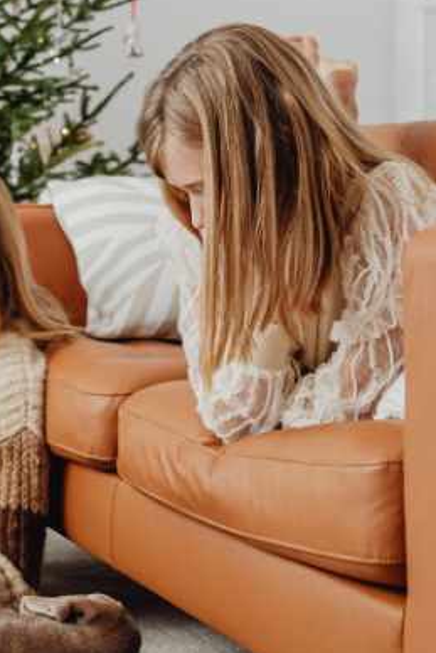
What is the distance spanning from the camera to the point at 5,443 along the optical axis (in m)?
2.36

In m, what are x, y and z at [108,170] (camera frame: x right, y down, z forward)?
(-0.27, -0.39, 3.83)

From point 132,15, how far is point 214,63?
2.54 metres

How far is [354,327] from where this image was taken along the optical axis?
6.14ft

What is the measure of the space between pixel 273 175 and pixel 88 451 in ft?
2.25

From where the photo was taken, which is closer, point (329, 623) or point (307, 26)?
point (329, 623)

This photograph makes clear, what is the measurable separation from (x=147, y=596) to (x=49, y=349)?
480 millimetres

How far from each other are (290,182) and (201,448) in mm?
366

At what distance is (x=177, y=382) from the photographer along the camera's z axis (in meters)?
2.33

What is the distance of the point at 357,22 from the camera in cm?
479

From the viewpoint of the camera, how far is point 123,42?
4415 mm

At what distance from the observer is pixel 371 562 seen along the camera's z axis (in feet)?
5.37

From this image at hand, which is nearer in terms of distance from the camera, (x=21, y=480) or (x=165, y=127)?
(x=165, y=127)

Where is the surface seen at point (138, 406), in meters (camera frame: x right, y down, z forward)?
(-0.12, 0.12, 2.25)

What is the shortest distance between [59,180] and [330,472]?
1779mm

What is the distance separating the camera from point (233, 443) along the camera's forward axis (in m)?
1.92

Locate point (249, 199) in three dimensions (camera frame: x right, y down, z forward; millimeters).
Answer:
(38, -152, 1846)

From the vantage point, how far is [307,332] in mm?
1898

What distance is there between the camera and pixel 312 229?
6.04 feet

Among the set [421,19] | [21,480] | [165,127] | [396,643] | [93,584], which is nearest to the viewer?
[396,643]

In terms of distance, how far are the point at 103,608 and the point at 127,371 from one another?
0.45 m

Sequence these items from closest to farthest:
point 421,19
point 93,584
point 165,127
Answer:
point 165,127 < point 93,584 < point 421,19

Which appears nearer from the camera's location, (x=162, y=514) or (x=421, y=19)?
(x=162, y=514)
